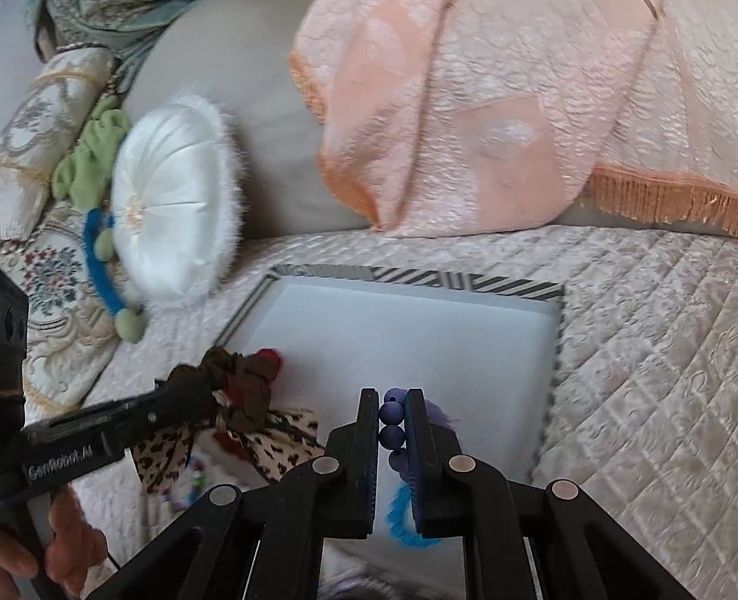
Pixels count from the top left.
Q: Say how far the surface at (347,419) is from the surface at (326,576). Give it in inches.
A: 5.0 in.
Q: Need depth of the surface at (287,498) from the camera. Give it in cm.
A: 6.4 cm.
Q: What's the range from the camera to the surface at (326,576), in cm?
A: 17.1 cm.
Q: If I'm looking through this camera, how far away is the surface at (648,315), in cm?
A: 20.8 cm.
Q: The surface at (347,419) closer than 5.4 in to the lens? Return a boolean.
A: False
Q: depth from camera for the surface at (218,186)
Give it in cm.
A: 42.8 cm.
